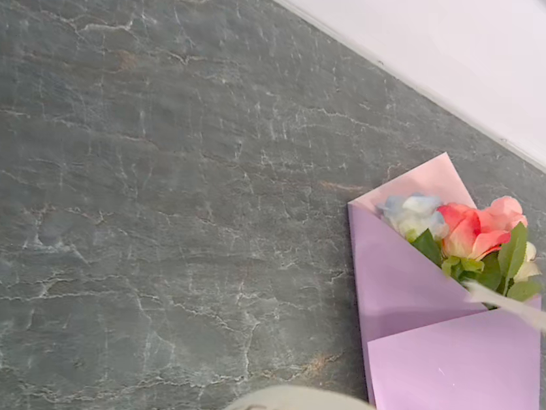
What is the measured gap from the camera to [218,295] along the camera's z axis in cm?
36.6

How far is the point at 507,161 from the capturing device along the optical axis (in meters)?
0.619

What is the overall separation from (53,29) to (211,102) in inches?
4.66

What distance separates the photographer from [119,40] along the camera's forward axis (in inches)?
16.77

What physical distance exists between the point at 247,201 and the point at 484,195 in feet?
1.131

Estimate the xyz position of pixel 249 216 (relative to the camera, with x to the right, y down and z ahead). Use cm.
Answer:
(-1.5, 1.1, 40.5)

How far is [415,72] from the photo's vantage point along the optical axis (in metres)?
0.580

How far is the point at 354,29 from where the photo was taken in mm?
549

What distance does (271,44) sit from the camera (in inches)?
19.62

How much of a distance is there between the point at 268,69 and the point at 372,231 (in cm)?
19.1

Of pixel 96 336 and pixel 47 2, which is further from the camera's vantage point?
pixel 47 2

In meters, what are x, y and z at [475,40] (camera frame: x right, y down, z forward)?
(0.259, -0.198, 0.540)

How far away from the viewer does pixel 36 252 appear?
335 millimetres

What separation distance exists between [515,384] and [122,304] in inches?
14.66

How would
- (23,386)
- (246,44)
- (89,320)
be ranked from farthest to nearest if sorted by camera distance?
(246,44)
(89,320)
(23,386)

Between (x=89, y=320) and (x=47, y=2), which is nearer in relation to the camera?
(x=89, y=320)

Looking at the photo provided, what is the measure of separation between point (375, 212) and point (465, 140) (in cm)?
24.0

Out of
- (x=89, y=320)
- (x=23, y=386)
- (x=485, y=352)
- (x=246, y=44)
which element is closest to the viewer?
(x=23, y=386)

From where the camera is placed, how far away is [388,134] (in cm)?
52.3

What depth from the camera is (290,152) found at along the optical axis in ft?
1.482

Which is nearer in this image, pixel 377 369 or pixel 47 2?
pixel 377 369

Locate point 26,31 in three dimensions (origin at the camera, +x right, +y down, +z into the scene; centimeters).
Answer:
(-16.9, -11.5, 39.7)

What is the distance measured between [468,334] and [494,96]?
14.47 inches
